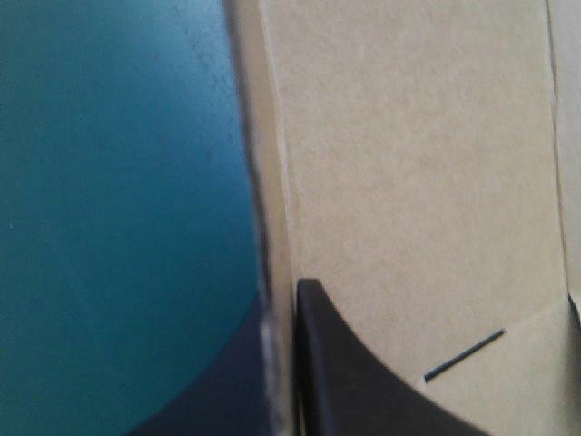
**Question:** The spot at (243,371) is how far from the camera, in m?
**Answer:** Somewhere near 0.075 m.

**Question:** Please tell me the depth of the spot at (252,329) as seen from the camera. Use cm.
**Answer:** It's 9.1 cm away.

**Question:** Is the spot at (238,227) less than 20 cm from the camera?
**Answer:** Nope.

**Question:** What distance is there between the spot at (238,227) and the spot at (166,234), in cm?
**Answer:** Close to 4.8 cm.

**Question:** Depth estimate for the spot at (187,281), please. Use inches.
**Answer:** The depth is 11.4 in.

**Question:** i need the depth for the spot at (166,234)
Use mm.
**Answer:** The spot at (166,234) sits about 294 mm away.

